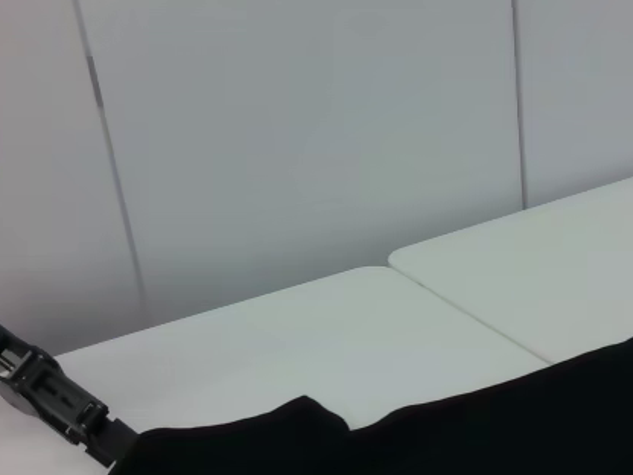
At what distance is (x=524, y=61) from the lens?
0.899 metres

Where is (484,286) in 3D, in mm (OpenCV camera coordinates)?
(142, 42, 770)

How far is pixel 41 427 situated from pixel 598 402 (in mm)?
379

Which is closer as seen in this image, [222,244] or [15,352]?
[15,352]

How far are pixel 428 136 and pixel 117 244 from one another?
12.18 inches

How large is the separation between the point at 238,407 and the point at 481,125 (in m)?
0.410

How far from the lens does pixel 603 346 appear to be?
643 millimetres

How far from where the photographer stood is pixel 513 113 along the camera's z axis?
2.997ft

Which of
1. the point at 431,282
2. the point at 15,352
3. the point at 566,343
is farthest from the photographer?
the point at 431,282

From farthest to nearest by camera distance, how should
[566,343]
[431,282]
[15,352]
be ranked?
[431,282]
[566,343]
[15,352]

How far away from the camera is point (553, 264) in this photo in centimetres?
79.3

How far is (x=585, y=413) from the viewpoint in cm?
56.5

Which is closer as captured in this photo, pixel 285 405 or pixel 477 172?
pixel 285 405

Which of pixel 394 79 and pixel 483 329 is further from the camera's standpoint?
pixel 394 79

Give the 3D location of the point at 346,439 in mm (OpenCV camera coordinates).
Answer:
(19, 127, 581)

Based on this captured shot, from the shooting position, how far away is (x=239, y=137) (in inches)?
32.59

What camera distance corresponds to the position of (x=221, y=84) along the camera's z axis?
808 millimetres

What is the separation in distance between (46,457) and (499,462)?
11.70 inches

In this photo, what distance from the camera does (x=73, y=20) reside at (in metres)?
0.754

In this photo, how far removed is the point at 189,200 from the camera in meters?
0.831

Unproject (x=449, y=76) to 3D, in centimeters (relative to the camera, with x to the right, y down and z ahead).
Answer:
(12.7, -15.4, 87.7)

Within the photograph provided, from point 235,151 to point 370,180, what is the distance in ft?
0.450

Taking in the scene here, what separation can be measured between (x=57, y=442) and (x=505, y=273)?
38.8 centimetres
